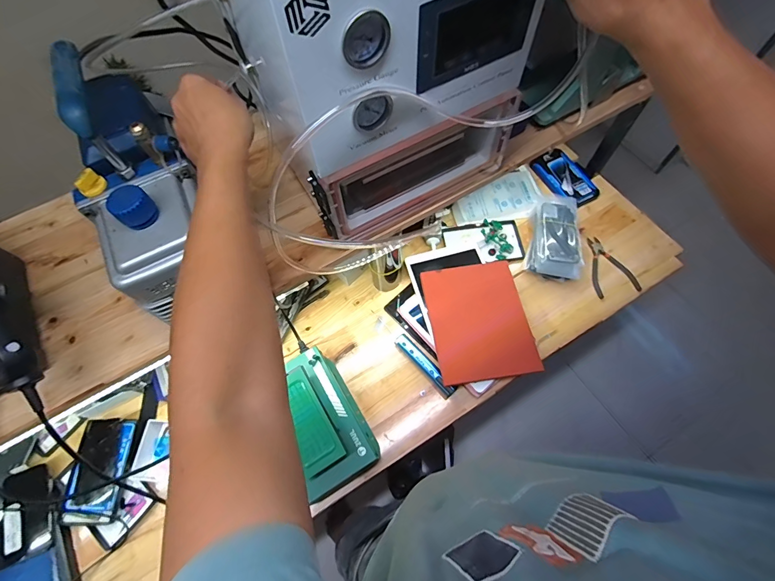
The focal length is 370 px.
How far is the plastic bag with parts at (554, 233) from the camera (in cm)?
85.6
